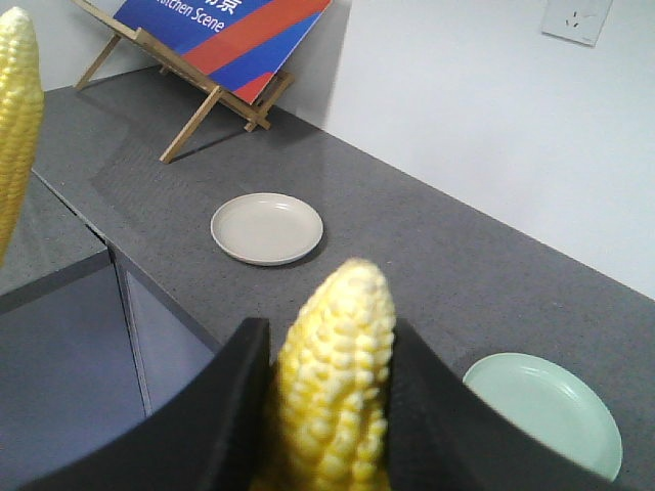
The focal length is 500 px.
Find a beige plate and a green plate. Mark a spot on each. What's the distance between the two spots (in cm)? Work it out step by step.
Beige plate: at (267, 228), depth ≈ 87.7 cm
Green plate: at (542, 414), depth ≈ 62.6 cm
Gap across the image ≈ 43.5 cm
Depth gap = 87.7 - 62.6 = 25.1 cm
Distance = √(gap across the image² + depth gap²) = √(43.5² + 25.1²) = 50.2 cm
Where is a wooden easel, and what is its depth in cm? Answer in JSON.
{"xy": [206, 84], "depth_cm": 101.4}
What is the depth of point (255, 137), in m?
1.148
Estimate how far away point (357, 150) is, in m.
1.127
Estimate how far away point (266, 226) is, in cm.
88.2
